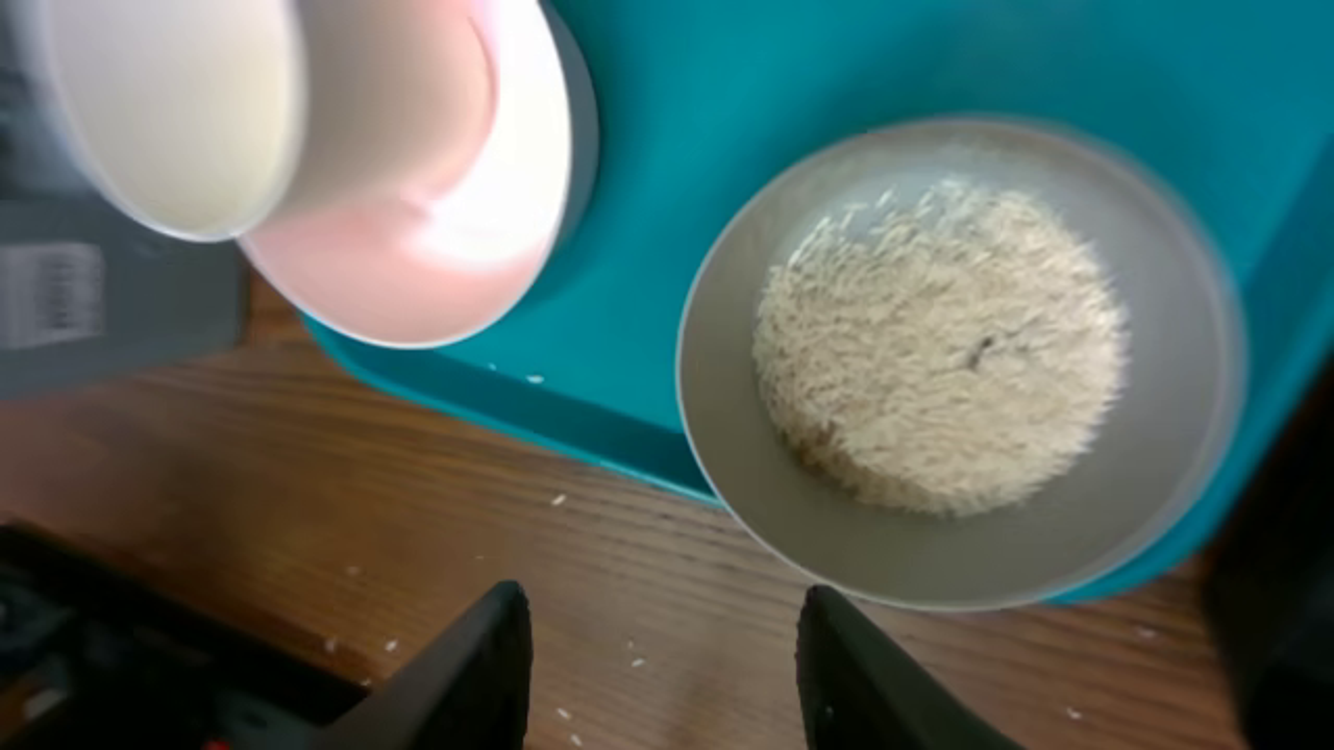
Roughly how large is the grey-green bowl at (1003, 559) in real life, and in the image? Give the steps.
Real span ≈ 13.3 cm
Edges: (678, 364), (1243, 364)
Span in pixels = 1243 - 678 = 565 px
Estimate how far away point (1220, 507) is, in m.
0.18
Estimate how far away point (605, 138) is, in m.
0.21
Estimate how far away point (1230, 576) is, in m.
0.18
